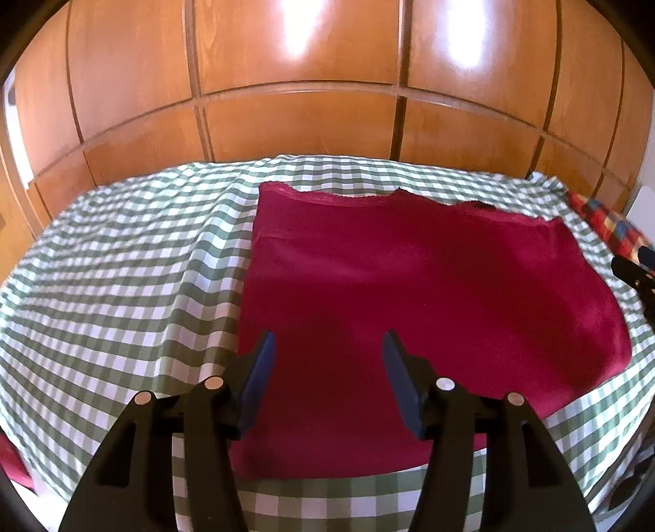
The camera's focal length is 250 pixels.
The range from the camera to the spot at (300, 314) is 162 mm.
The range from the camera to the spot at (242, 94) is 360 mm.
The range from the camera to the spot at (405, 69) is 327 mm.
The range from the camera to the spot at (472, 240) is 203 mm.
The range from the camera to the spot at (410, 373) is 82 mm.
